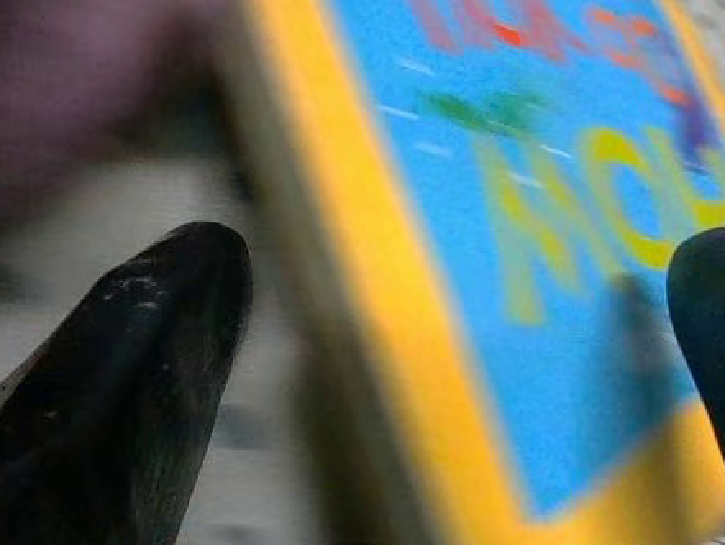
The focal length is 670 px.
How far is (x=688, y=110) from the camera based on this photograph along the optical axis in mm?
150

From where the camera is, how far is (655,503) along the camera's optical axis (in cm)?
9.9

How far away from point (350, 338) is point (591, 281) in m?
0.04

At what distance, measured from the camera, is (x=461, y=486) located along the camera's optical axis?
85mm

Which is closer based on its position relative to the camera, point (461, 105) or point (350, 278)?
point (350, 278)

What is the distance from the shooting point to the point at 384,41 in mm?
106

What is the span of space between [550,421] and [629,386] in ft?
0.06

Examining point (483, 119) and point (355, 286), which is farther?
point (483, 119)

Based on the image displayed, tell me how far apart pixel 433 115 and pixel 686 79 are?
0.09 meters

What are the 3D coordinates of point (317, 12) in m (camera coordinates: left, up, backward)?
(0.007, 0.040, -0.101)

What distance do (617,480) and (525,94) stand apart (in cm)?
6.7

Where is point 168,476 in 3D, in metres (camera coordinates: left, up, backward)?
(0.021, -0.022, -0.076)

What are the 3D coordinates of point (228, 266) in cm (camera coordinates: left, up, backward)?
(1.9, 0.1, -9.6)

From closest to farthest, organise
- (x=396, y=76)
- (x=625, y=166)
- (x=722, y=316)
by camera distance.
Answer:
(x=722, y=316), (x=396, y=76), (x=625, y=166)

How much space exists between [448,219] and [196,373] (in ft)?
0.14

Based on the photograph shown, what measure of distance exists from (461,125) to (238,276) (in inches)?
1.69

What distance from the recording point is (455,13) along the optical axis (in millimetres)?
116

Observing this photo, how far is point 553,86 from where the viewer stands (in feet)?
0.40

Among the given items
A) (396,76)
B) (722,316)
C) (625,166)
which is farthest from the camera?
(625,166)

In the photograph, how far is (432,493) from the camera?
8.5 cm

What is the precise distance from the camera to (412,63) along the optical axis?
0.11 meters

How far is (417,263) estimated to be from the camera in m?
0.09

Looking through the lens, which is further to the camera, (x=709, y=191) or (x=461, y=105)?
(x=709, y=191)
